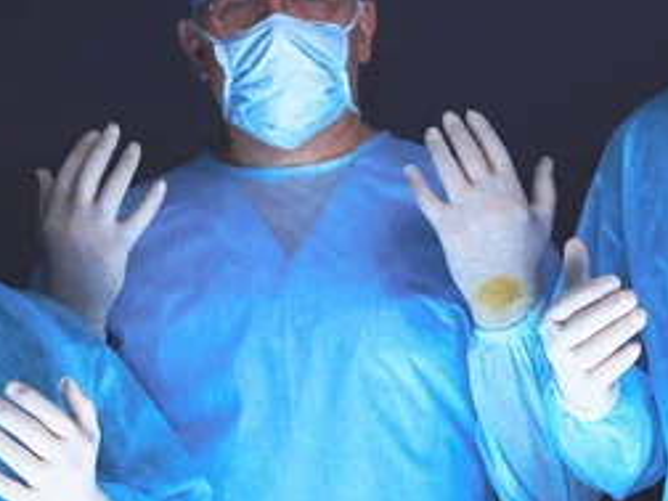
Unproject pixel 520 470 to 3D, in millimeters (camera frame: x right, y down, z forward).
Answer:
(236, 278, 2215)

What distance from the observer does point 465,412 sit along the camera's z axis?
227 cm

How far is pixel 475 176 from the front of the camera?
7.27 ft

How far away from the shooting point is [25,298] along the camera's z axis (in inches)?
87.2

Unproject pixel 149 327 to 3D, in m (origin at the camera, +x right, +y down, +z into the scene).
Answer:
(-0.24, 0.10, 2.32)

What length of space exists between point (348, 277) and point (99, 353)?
0.34 m

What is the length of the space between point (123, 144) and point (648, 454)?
116cm

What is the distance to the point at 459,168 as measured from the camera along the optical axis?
226 centimetres

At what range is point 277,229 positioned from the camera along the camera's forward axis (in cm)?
236

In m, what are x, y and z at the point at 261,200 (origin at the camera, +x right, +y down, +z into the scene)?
(-0.10, -0.07, 2.39)

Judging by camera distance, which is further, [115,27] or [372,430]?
[115,27]

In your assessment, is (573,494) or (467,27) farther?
(467,27)

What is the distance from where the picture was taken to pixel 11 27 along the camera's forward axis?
3.01m

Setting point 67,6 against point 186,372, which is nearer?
point 186,372

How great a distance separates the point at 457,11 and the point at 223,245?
81cm

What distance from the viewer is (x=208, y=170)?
8.08 ft

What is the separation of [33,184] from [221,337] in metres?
0.84

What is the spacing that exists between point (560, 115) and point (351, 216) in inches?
27.1

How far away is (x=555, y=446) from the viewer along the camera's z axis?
2178 millimetres

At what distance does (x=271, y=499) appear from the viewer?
7.23 ft

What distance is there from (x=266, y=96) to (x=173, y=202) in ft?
0.71
